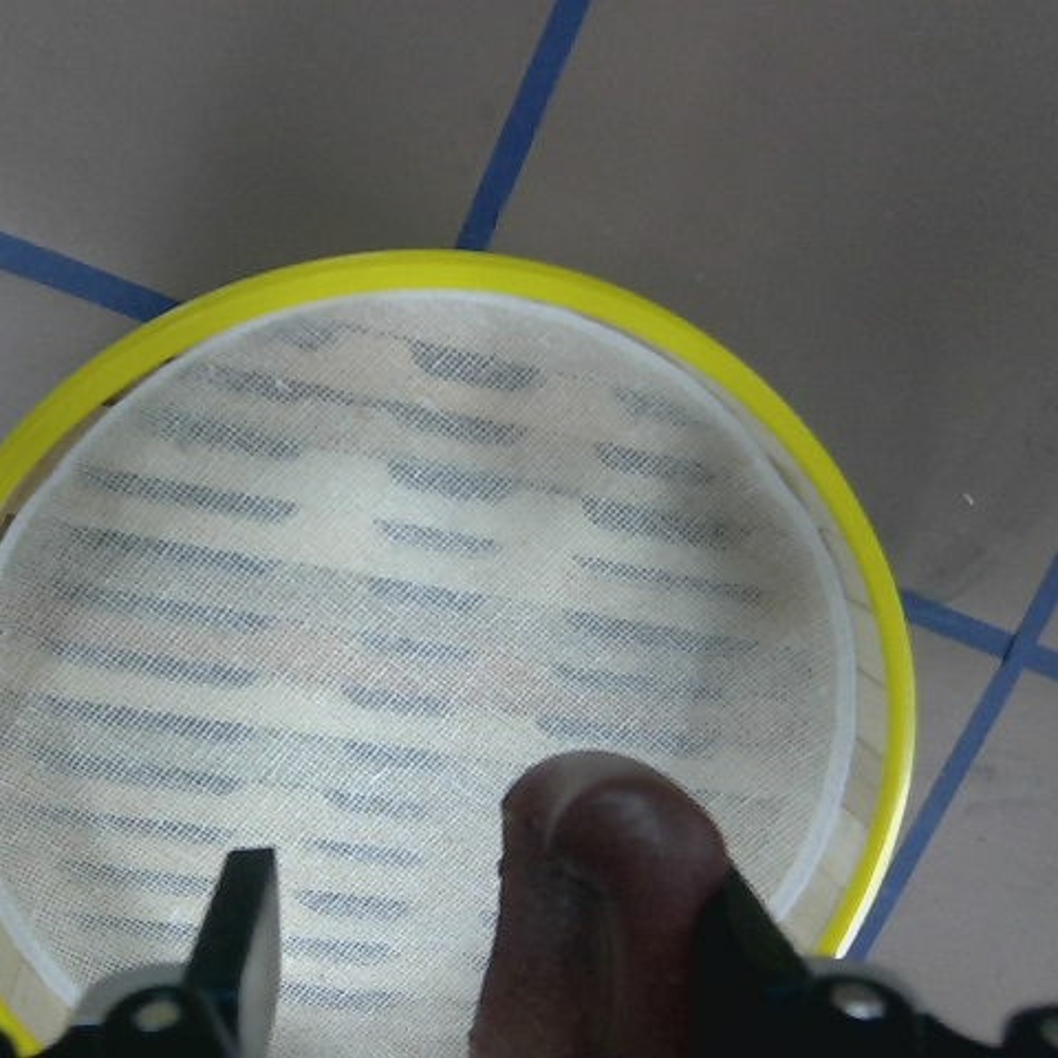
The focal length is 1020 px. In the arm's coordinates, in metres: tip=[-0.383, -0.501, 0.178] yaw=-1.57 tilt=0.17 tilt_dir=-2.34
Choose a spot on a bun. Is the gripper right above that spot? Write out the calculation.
Bun: at (600, 882)
Where the gripper would land: (398, 685)
Gap right in the picture: about 0.017 m
Gap up in the picture: about 0.007 m, after correcting for the viewing angle (in raw pixels, the point is below the landing spot)
Picture right, in the arm's axes = (cos(yaw), sin(yaw)) = (cos(-1.57), sin(-1.57)) = (0.001, -1.000)
Picture up, in the arm's axes = (-sin(yaw), cos(yaw)) = (1.000, 0.001)
Move = gap right * picture right + gap up * picture up = 0.017 * (0.001, -1.000) + 0.007 * (1.000, 0.001) = (0.007, -0.017) m
New position = tip + move = (-0.383, -0.501) + (0.007, -0.017) = (-0.376, -0.518) m
Length of the move = sqrt(0.007^2 + (-0.017)^2) = 0.018 m
Lined up (within 0.02 m)? 0.018 < 0.02, so yes
